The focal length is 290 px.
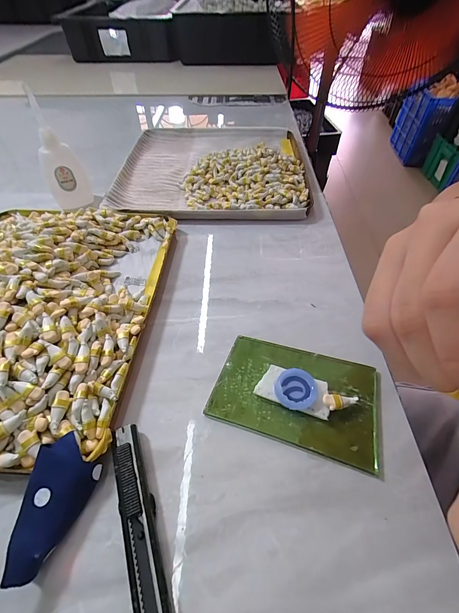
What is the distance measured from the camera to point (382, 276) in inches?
4.95

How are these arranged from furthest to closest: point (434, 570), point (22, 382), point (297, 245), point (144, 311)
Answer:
point (297, 245), point (144, 311), point (22, 382), point (434, 570)

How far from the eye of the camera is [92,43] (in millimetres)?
734

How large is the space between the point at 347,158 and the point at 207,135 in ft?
5.08

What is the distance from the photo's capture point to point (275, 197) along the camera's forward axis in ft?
1.06

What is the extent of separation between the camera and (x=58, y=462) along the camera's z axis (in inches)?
6.07

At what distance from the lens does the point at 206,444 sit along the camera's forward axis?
0.18m

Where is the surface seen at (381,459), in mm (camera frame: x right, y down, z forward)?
(90, 91, 171)

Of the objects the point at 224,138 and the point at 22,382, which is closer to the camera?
the point at 22,382

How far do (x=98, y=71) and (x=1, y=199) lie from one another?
2.111 ft

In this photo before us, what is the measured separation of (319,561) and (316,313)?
15.7 cm

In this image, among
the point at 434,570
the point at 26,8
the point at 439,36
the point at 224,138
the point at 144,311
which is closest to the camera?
the point at 434,570

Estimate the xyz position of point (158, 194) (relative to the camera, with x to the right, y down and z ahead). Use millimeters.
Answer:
(-88, -139, 358)

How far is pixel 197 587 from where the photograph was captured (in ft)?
0.45

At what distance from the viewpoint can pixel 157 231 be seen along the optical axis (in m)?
0.30

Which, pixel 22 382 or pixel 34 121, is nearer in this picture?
pixel 22 382

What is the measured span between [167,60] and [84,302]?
85.6 centimetres

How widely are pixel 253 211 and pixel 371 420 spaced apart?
22.9cm

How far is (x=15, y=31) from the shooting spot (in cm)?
107.5

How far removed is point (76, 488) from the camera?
0.496ft

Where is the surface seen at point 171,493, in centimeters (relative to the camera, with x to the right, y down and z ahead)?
(-3.3, 10.4, 16.1)

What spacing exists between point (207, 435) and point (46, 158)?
1.045 ft

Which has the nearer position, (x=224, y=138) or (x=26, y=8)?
(x=224, y=138)
